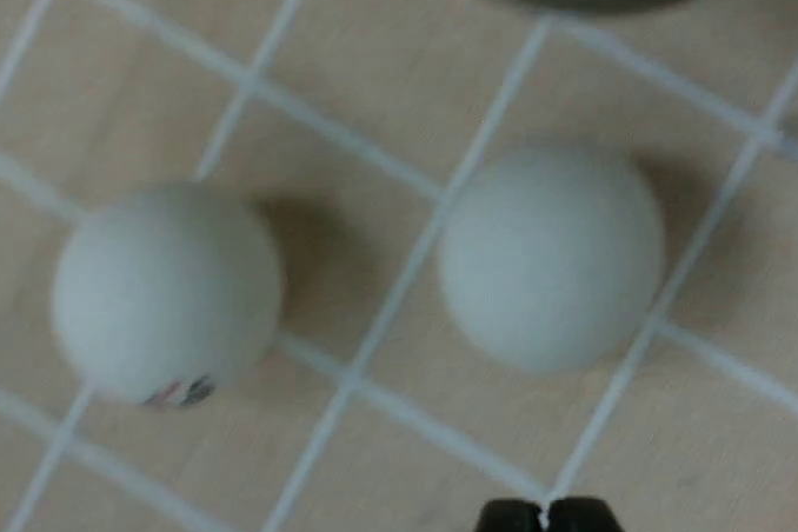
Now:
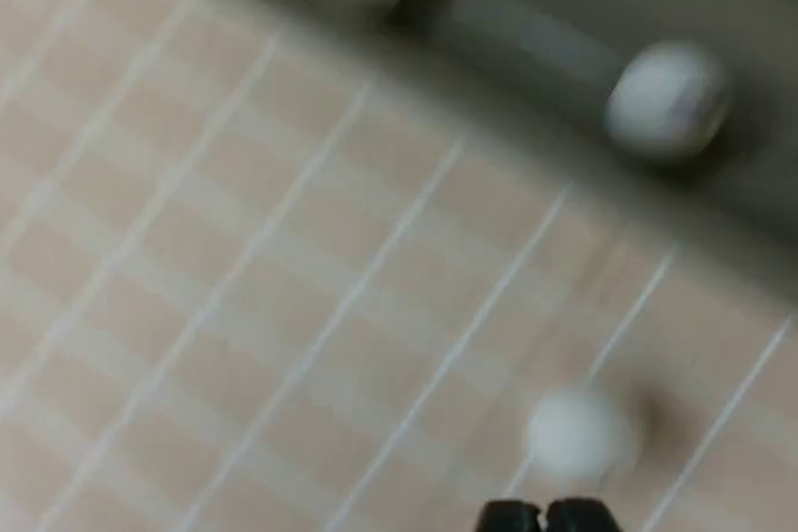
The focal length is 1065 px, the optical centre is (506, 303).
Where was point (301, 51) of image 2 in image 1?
out of view
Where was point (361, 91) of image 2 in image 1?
out of view
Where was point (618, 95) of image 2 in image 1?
out of view
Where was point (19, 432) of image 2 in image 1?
out of view
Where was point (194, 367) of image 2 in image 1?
out of view
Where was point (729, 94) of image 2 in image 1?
out of view
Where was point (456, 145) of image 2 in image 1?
out of view
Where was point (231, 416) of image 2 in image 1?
out of view
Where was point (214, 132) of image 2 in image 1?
out of view
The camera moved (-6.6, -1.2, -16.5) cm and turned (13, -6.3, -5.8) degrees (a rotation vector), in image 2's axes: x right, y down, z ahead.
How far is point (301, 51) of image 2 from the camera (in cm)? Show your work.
In image 1: out of view, so can't triangulate
Depth ≈ 45.3 cm
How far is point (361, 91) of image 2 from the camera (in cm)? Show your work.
In image 1: out of view, so can't triangulate
Depth ≈ 44.2 cm
